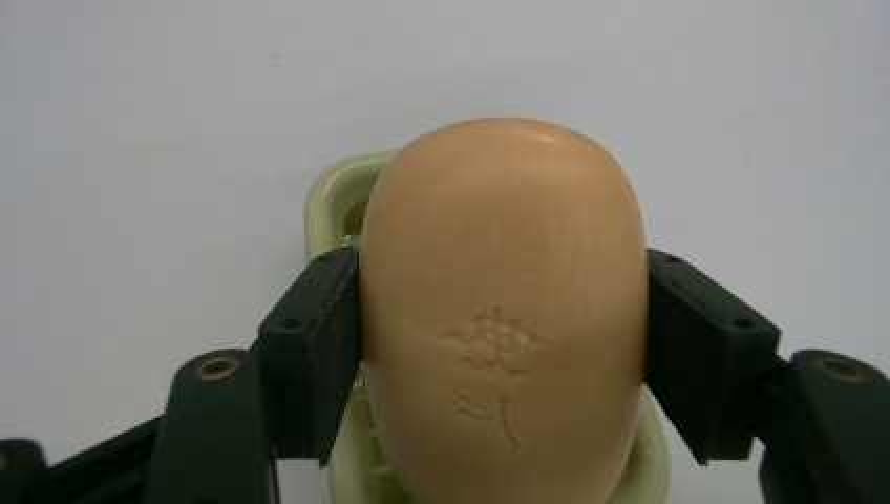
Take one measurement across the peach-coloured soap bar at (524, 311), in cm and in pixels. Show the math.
Actual size ≈ 5.2 cm
Endpoints: (364, 311), (645, 311)
Size in the image = 645 - 364 = 281 px
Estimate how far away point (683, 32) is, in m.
0.221
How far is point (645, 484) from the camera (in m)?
0.112
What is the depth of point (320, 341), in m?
0.071
